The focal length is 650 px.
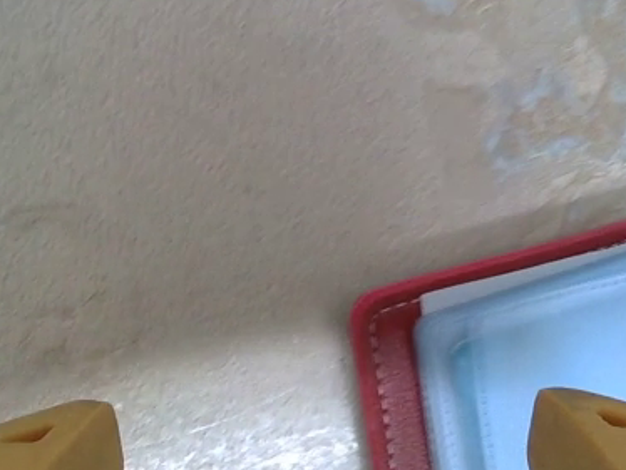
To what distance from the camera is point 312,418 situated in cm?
12.3

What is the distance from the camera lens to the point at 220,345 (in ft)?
0.38

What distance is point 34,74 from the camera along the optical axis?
10.1 cm

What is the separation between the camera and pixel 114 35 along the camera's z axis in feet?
0.34

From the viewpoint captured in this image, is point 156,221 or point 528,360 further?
point 528,360

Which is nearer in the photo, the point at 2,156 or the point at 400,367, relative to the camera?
the point at 2,156

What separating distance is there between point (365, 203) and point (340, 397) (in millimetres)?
37

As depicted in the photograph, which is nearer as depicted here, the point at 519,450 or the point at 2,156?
the point at 2,156

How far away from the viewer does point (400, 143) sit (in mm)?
116

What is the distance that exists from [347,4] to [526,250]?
5.7 cm

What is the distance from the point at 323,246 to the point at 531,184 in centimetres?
4.1

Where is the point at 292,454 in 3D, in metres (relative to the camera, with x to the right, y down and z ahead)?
(-0.004, 0.040, 0.124)

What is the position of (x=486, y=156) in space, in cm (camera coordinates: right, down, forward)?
(3.2, -1.5, 12.0)

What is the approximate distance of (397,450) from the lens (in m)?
0.13

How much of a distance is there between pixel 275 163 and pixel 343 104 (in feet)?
0.05

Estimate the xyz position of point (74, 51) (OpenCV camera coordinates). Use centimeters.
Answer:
(-3.8, -2.9, 10.2)

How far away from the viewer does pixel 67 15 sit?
10.1 cm

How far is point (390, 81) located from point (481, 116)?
18 mm

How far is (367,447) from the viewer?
0.13 meters

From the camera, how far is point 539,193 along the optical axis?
123mm

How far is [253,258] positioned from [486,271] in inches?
1.73
